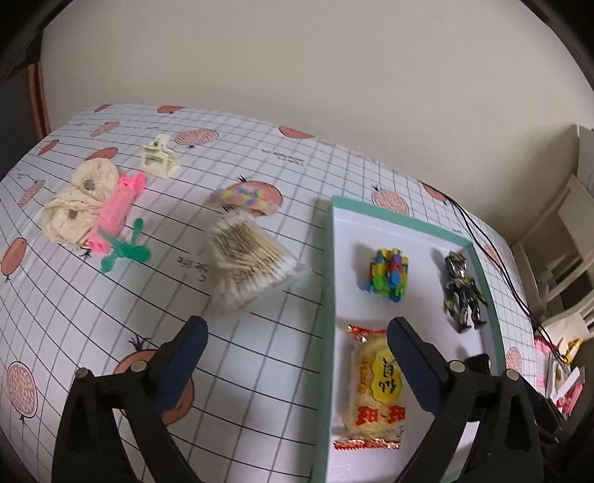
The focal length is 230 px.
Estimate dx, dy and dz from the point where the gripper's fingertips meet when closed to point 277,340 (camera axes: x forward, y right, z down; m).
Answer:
(0.039, -0.014, 0.031)

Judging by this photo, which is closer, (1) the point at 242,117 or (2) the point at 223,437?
(2) the point at 223,437

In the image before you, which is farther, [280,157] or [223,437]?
[280,157]

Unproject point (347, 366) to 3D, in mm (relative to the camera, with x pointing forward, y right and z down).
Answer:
(165, 42, 89)

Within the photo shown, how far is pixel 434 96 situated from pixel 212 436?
558 mm

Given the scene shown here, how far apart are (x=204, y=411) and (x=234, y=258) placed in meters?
0.117

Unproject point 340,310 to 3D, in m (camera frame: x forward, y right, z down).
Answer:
(0.194, 0.040, 0.048)

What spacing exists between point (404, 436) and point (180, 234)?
0.282 meters

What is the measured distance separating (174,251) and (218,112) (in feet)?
1.132

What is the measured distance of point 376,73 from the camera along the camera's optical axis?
0.296 meters

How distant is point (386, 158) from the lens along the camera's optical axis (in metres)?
0.397

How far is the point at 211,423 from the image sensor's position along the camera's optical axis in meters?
0.121

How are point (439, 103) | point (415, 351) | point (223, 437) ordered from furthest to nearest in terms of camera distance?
point (439, 103) → point (223, 437) → point (415, 351)

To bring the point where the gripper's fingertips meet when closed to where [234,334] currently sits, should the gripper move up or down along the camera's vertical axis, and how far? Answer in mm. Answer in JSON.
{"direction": "down", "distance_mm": 26}

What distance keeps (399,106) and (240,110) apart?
31.9 cm

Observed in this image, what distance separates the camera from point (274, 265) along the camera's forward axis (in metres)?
0.179

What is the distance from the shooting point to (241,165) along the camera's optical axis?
0.934 feet

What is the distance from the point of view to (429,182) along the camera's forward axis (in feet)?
1.374

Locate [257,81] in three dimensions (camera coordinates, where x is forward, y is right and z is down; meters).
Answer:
(0.352, -0.076, -0.348)

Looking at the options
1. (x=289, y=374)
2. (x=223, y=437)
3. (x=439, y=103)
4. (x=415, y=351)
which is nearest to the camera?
(x=415, y=351)

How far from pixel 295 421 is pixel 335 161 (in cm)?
35.2

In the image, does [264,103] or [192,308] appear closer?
[192,308]

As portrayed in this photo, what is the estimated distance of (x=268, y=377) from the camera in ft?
0.496

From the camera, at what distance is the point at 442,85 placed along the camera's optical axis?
26.5 cm

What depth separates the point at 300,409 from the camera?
141mm

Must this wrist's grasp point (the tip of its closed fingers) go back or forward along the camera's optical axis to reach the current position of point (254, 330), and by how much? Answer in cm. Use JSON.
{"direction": "forward", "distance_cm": 3.9}

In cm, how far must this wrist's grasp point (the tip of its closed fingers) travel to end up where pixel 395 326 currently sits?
5.8
